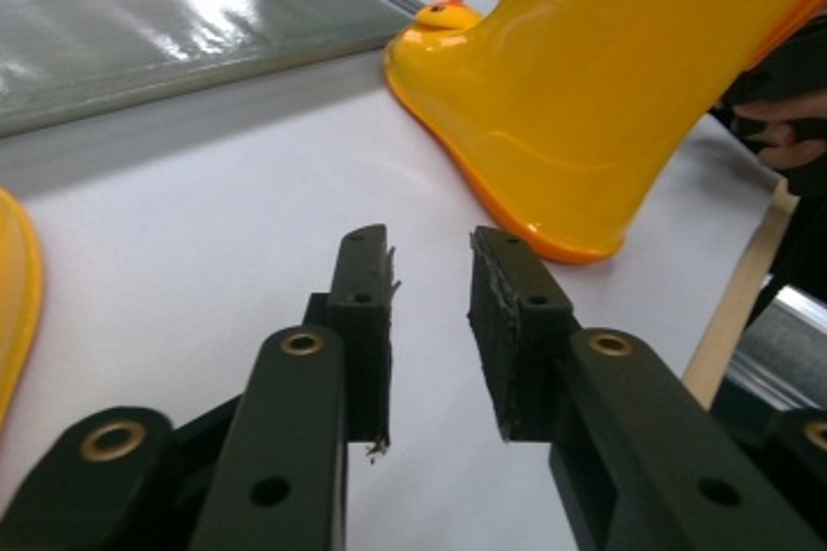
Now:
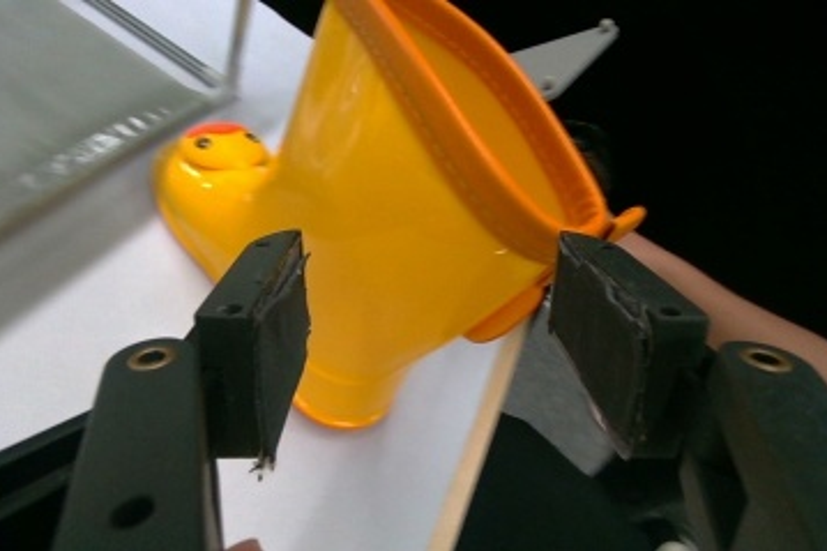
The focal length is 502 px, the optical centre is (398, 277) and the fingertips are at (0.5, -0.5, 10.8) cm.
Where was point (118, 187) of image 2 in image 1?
[352, 67]
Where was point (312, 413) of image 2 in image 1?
[544, 236]
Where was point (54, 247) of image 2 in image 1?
[296, 90]
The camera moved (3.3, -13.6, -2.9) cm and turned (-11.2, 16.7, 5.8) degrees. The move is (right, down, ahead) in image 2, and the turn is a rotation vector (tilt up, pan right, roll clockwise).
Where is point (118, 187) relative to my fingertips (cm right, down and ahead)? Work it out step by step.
Match in image 1: (352, 67)
Lens distortion: small
With the camera's turn undone = (352, 67) rotated by (11.2, -16.7, -5.8) degrees = (148, -71)
Parallax in y = -71 - 187 = -258 px
Pixels from centre = -71 - 277 = -348 px
Depth = (focal length * move down - pixels from centre * move ahead) / parallax = (502 * (-13.6) - (-348) * (-2.9)) / (-258) = (-6827.2 - 1009.2) / (-258) = -7836.4 / (-258) = 30.4 cm
Right of the camera ≈ -17.1 cm
Down from the camera ≈ -5.5 cm
From the fingertips = (right, down, depth) - fingertips = (-17.1, -5.5, 30.4) - (0.5, -0.5, 10.8) = (-17.6, -5.0, 19.6) cm
Between the fingers? no
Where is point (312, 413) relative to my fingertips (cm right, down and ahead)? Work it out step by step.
Match in image 1: (544, 236)
Lens distortion: small
With the camera's turn undone = (544, 236) rotated by (11.2, -16.7, -5.8) degrees = (386, 130)
Parallax in y = 130 - 413 = -283 px
Pixels from centre = 130 - 277 = -147 px
Depth = (focal length * move down - pixels from centre * move ahead) / parallax = (502 * (-13.6) - (-147) * (-2.9)) / (-283) = (-6827.2 - 426.3) / (-283) = -7253.5 / (-283) = 25.6 cm
Right of the camera = (x - centre x) * depth / focal length = (312 - 398) * 25.6 / 502 = -4.4 cm
Down from the camera = (y - centre y) * depth / focal length = (413 - 277) * 25.6 / 502 = 6.9 cm
From the fingertips = (right, down, depth) - fingertips = (-4.4, 6.9, 25.6) - (0.5, -0.5, 10.8) = (-4.9, 7.4, 14.8) cm
Between the fingers? no
